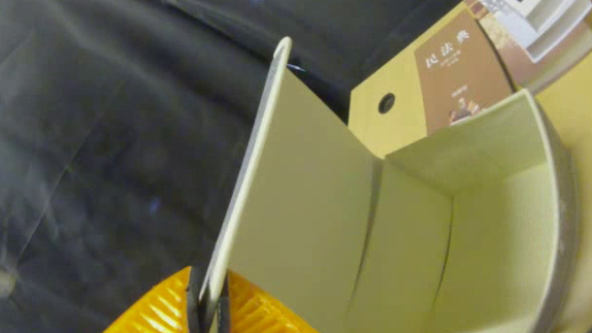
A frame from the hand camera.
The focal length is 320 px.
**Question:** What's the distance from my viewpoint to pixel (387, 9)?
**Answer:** 75.3 centimeters

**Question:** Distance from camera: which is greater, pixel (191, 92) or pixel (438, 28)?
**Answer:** pixel (191, 92)

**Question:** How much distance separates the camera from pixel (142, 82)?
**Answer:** 74.4 centimeters

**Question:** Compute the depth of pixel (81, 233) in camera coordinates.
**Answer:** 56.1 centimeters

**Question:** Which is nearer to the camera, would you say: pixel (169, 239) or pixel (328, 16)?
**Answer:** pixel (169, 239)

